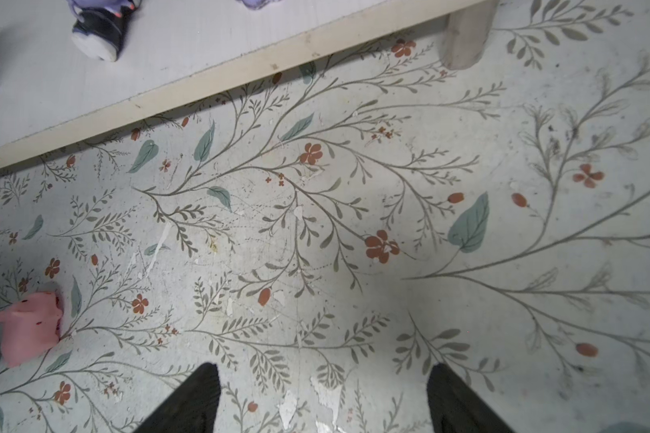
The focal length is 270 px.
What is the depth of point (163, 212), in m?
0.211
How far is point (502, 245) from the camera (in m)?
0.142
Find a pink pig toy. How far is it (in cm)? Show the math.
Location: (29, 319)
Edge pixels: (18, 302), (43, 352)
Span in pixels = √((43 − 18)² + (352 − 302)²) = 56 px
True span ≈ 3.9 cm
Depth = focal length × true span ÷ span in pixels = 270 × 3.9 ÷ 56 = 18.8 cm
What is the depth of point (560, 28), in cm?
15.5
